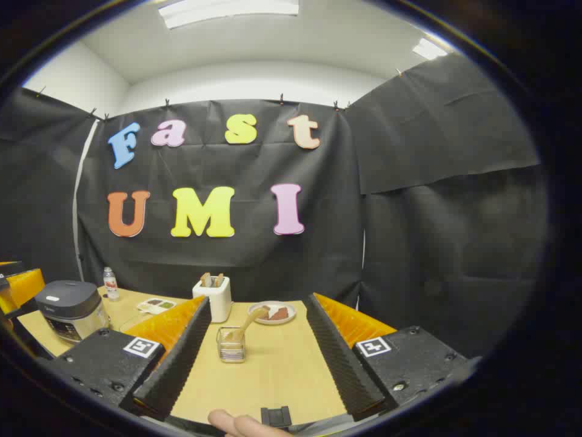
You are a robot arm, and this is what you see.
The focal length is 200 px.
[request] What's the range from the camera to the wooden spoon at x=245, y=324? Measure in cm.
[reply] approximately 43.6 cm
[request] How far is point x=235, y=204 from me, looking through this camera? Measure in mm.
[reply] approximately 1038 mm
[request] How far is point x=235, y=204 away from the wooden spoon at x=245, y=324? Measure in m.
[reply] approximately 0.752 m
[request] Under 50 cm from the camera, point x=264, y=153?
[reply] no
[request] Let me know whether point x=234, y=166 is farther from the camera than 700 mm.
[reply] yes
